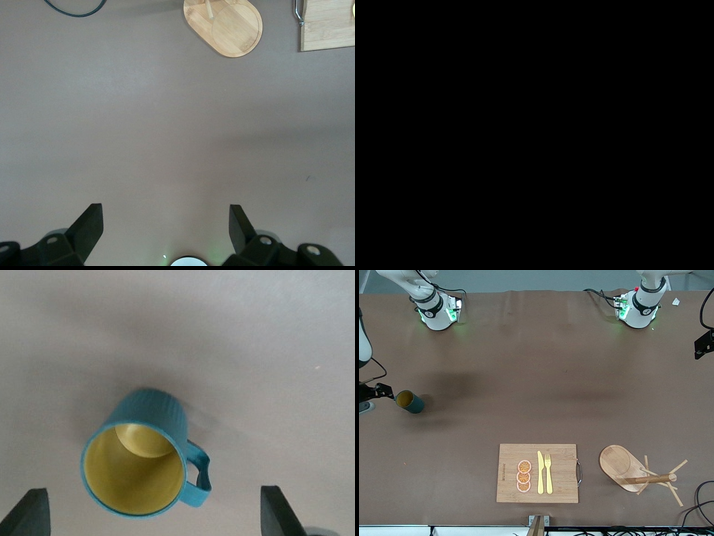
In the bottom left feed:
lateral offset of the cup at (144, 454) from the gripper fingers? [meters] 0.022 meters to the left.
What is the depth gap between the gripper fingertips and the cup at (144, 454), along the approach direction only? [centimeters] 19.6 centimeters.
